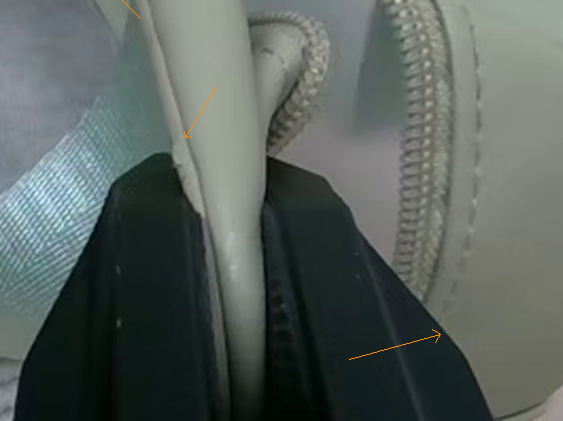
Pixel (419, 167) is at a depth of 9 cm.
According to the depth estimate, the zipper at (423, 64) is 9 cm from the camera.
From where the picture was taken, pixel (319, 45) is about 9 cm away.
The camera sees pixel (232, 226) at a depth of 8 cm.
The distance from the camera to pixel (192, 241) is 7 cm.
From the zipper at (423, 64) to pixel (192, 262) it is 4 cm.
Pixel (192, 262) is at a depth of 7 cm.
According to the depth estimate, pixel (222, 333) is 7 cm from the camera.
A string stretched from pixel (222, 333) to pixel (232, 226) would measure 1 cm.
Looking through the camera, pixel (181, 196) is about 8 cm away.
